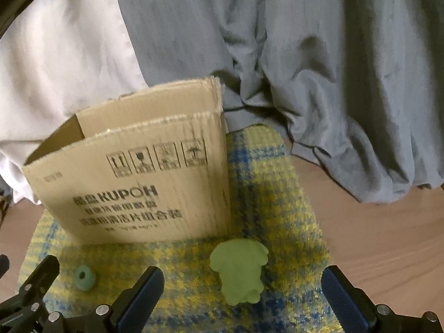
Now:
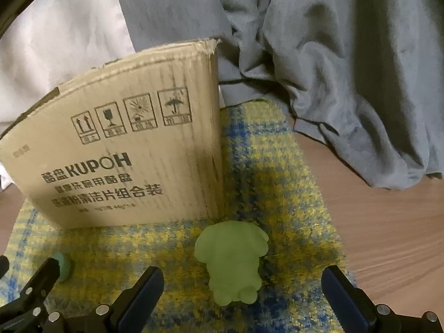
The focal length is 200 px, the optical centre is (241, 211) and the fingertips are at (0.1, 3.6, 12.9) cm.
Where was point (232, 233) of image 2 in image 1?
[240, 248]
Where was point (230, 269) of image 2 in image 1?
[238, 275]
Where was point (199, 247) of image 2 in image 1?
[213, 260]
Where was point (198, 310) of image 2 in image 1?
[212, 311]
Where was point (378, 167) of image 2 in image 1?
[366, 185]
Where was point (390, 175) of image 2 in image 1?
[377, 191]
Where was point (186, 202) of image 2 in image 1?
[201, 224]
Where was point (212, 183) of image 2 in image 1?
[222, 208]
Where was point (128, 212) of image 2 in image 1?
[150, 231]
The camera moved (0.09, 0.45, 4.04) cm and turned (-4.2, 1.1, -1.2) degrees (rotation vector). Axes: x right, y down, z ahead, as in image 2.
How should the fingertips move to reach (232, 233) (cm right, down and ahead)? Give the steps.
Match in image 1: (240, 248)
Lens distortion: small
Without the rotation = (240, 248) rotated by (4.2, -1.1, 1.2) degrees = (236, 233)
Disparity in x = 236 - 232 = 4 px, too small to triangulate
Estimated depth ~ 13.8 cm
Right of the camera = (x - centre x) * depth / focal length = (232 - 241) * 13.8 / 200 = -0.6 cm
Down from the camera = (y - centre y) * depth / focal length = (233 - 211) * 13.8 / 200 = 1.5 cm
From the fingertips = (right, down, depth) - fingertips = (-0.6, 1.5, 13.8) - (0.1, 3.6, 12.9) = (-0.7, -2.1, 0.9) cm
Would the fingertips close on that exact spot? no
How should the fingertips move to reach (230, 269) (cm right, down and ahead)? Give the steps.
Match in image 1: (238, 275)
Lens distortion: too large to triangulate
Estimated depth ~ 12.9 cm
Right of the camera ~ -0.7 cm
Down from the camera ~ 3.9 cm
From the fingertips = (right, down, depth) - fingertips = (-0.7, 3.9, 12.9) - (0.1, 3.6, 12.9) = (-0.8, 0.3, 0.0) cm
Would the fingertips close on that exact spot? yes
